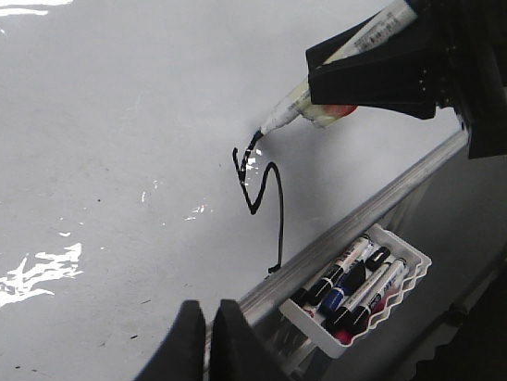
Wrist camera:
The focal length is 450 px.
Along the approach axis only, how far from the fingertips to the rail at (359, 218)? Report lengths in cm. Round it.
25 centimetres
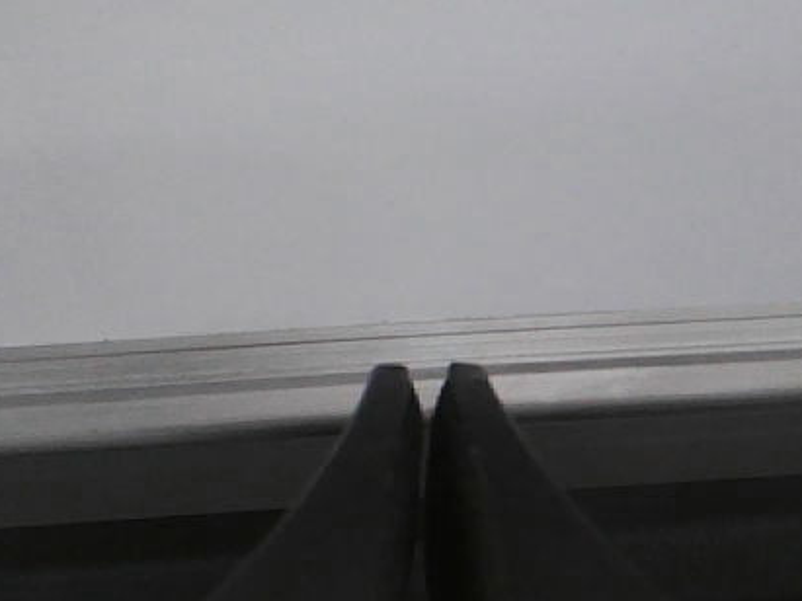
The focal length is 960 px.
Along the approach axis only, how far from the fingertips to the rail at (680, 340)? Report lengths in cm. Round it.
7 centimetres
